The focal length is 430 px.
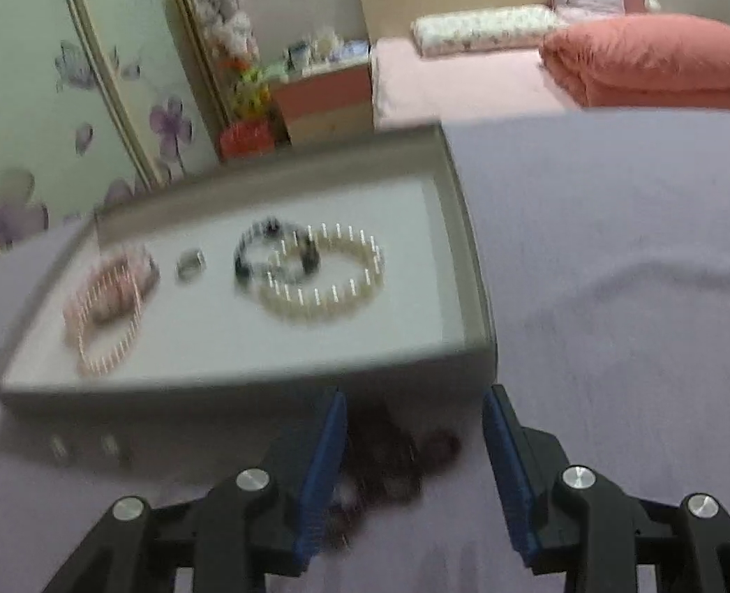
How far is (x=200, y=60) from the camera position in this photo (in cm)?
184.8

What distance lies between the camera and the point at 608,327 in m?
0.169

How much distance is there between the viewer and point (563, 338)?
172 millimetres

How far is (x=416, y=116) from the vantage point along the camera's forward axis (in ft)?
3.639

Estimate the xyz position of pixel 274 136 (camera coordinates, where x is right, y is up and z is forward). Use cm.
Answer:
(-44.6, 76.0, 192.8)

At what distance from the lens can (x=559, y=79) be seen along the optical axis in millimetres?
1128

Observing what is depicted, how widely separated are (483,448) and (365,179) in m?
0.211

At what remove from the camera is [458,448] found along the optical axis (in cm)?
14.9

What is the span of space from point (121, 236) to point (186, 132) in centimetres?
169.8

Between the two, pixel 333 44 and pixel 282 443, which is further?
pixel 333 44

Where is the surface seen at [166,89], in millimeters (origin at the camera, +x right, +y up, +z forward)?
(-895, 892, 1582)

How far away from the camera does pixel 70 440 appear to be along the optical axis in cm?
19.5

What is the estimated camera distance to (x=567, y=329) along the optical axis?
0.174m

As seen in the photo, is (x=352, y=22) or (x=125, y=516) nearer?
(x=125, y=516)

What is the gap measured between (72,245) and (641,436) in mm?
407

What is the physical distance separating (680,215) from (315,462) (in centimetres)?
25.0

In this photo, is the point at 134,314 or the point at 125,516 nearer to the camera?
the point at 125,516

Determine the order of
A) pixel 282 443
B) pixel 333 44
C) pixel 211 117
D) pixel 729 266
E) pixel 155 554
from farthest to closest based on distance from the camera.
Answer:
pixel 211 117, pixel 333 44, pixel 729 266, pixel 282 443, pixel 155 554

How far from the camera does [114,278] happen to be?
289mm

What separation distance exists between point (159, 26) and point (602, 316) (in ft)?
6.831

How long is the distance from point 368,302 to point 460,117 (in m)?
0.995

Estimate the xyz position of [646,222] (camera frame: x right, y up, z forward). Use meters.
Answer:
(0.163, 0.044, 0.209)

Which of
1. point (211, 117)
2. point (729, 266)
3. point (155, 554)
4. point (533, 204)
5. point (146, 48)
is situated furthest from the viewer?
point (211, 117)
